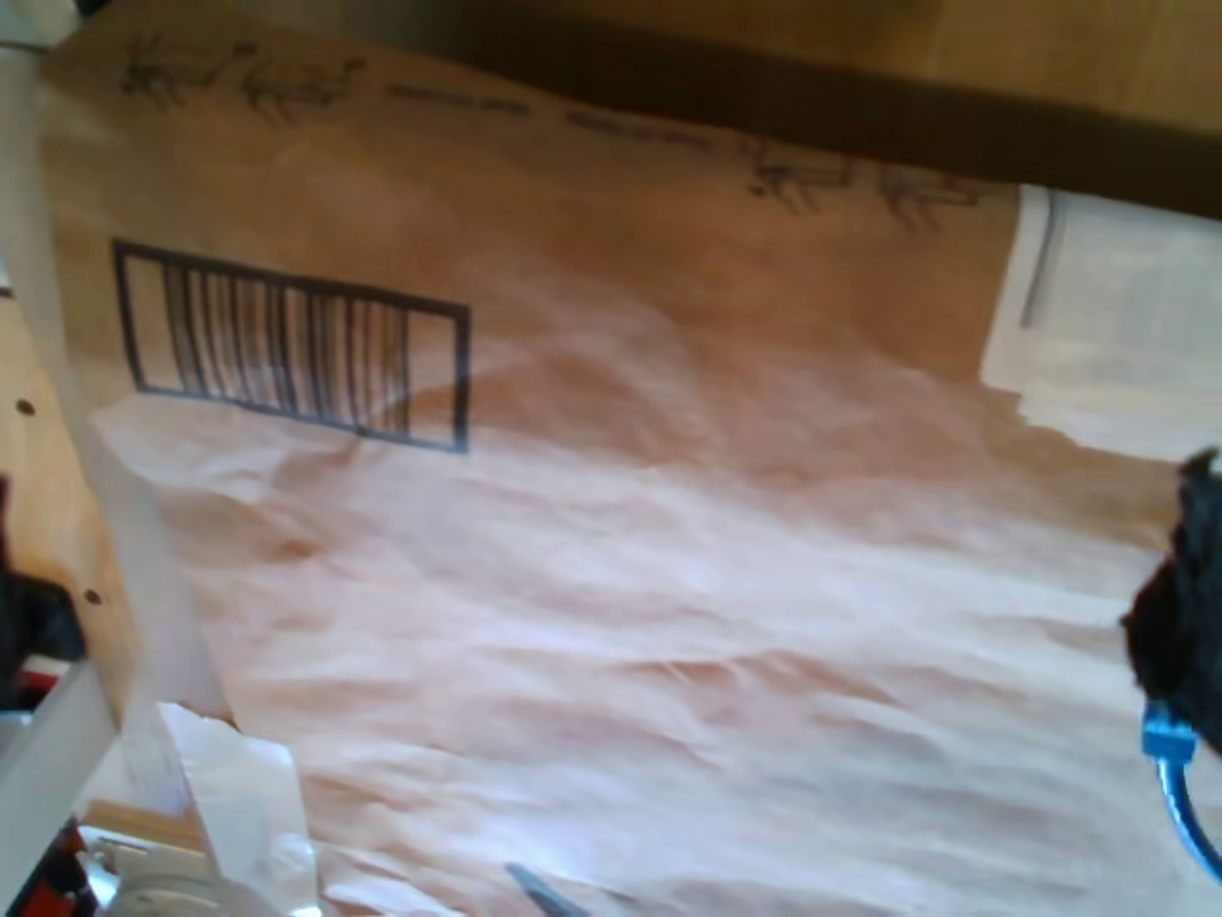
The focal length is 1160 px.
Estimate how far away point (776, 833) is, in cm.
37.4
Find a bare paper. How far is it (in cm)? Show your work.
Pixel: (625, 549)
Endpoints: (123, 458), (1123, 458)
Size in the image = 1123 - 123 = 1000 px
Real size: about 22.6 cm
Distance = focal length * real size / size in the image = 1160 * 22.6 / 1000 = 26.2 cm
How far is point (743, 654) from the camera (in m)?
0.32
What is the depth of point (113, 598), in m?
0.49
